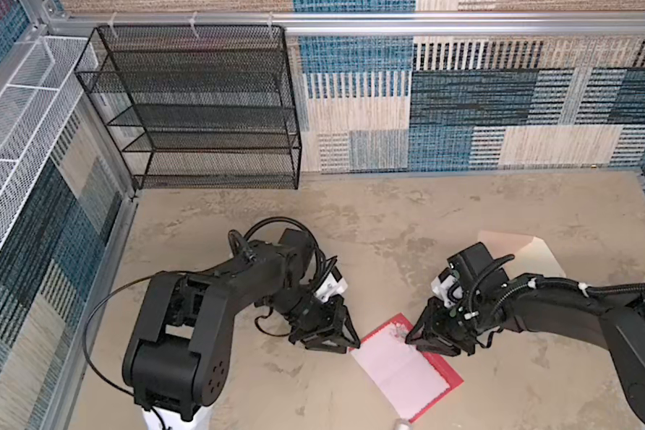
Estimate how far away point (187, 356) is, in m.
0.556
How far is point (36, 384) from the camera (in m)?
0.928
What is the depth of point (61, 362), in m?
0.998
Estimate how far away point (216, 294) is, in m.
0.570
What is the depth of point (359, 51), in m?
1.032
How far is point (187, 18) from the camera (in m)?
0.937
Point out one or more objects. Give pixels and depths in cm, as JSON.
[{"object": "black wire mesh shelf", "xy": [188, 107], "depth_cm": 111.7}]
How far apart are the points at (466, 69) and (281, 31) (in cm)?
36.5
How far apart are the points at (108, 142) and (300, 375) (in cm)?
64.9
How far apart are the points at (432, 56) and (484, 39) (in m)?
0.100
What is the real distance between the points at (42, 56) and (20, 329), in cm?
45.2
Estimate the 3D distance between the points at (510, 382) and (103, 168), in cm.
93.1
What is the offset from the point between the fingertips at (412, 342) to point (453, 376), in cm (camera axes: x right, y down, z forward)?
6.8, 5.3, -1.8
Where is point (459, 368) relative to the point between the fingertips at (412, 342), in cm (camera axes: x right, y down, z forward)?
7.7, 3.9, -2.5
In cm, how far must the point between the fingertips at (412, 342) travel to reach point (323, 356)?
15.6
